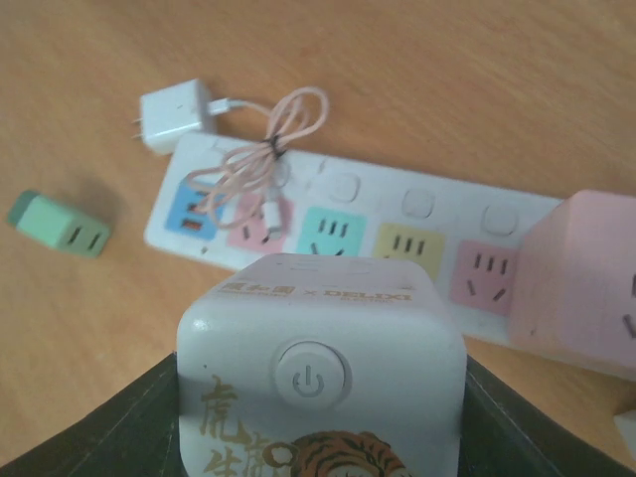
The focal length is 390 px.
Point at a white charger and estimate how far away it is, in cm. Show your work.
Location: (177, 114)
Edge pixels: (140, 129), (207, 107)
Apparent size = sqrt((207 - 140)^2 + (129 - 107)^2) = 71 px
Real size: about 4.7 cm
Depth = focal length * real size / apparent size = 390 * 4.7 / 71 = 25.8 cm
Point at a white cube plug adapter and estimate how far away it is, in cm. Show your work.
Location: (318, 369)
Edge pixels: (178, 365), (464, 365)
Apparent size = 464 - 178 = 286 px
Real size: about 5.3 cm
Depth = focal length * real size / apparent size = 390 * 5.3 / 286 = 7.2 cm
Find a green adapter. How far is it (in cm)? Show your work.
Location: (60, 224)
Edge pixels: (50, 246), (66, 206)
Apparent size = sqrt((66 - 50)^2 + (246 - 206)^2) = 43 px
Real size: about 2.7 cm
Depth = focal length * real size / apparent size = 390 * 2.7 / 43 = 24.5 cm
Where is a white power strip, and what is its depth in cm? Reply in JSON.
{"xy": [397, 215], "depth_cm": 21.1}
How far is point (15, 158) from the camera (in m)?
0.311
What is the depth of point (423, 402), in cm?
6.8
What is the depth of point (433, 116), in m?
0.252
